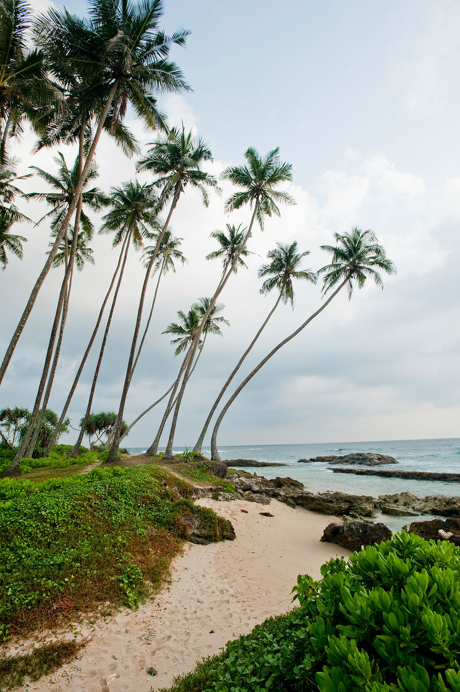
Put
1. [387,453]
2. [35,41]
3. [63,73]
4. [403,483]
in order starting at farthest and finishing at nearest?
1. [387,453]
2. [403,483]
3. [63,73]
4. [35,41]

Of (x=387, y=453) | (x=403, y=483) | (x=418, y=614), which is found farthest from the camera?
(x=387, y=453)

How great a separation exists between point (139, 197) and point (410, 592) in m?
20.7

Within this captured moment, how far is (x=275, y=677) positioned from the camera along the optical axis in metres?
1.86

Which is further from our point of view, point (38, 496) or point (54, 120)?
point (54, 120)

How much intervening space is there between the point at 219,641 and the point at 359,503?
440 inches

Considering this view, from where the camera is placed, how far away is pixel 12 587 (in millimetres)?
4211

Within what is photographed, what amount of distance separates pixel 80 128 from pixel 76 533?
16.7 m

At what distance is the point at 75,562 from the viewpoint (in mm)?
4918

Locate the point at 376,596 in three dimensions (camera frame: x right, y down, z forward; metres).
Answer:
(0.71, 1.21, 1.47)

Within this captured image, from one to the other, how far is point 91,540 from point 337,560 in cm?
510

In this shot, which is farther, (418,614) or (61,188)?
(61,188)

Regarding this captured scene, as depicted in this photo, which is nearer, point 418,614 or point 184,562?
point 418,614

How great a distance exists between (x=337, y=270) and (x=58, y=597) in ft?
67.1

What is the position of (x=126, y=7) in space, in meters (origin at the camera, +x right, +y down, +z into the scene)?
(-4.01, -13.09, 11.80)

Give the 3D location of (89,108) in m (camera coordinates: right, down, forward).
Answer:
(-6.03, -10.18, 13.07)

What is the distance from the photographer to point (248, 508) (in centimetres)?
1051

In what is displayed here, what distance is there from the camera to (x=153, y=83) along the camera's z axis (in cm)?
1267

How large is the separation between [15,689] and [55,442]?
23.6m

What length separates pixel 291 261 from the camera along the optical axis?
21.6 metres

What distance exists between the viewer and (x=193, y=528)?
7.36 m

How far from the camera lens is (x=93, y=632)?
393cm

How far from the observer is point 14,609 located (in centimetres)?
393
